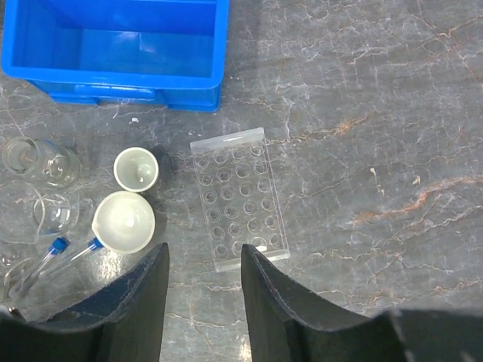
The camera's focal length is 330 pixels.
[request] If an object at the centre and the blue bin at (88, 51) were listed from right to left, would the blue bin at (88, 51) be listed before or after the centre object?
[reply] After
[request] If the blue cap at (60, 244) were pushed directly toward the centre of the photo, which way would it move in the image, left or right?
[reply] Right
